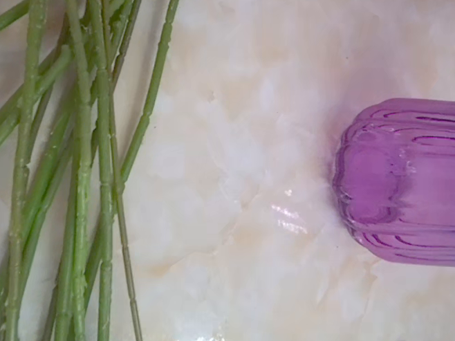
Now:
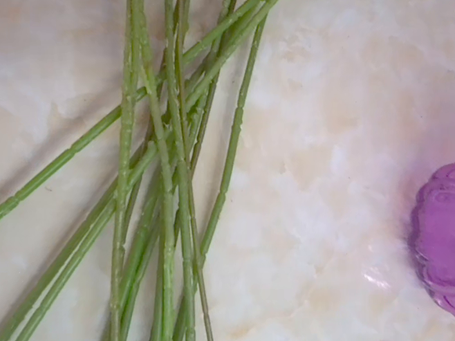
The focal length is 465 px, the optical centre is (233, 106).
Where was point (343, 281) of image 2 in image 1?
[268, 217]
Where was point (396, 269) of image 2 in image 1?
[319, 208]
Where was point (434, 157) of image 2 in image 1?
[357, 99]
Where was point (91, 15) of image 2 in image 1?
out of view
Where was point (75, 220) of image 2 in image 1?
out of view
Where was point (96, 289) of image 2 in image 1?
out of view
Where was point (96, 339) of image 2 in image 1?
out of view
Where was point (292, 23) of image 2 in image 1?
out of view
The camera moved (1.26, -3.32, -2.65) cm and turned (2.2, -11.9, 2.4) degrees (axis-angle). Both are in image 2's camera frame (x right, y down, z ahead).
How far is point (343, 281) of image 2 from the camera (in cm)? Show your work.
Match in image 1: (268, 217)
Lens distortion: small, but non-square pixels can throw off triangulation
Estimated depth: about 31.0 cm
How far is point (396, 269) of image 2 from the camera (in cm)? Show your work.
Match in image 1: (319, 208)
Lens distortion: small, but non-square pixels can throw off triangulation
Estimated depth: about 32.6 cm
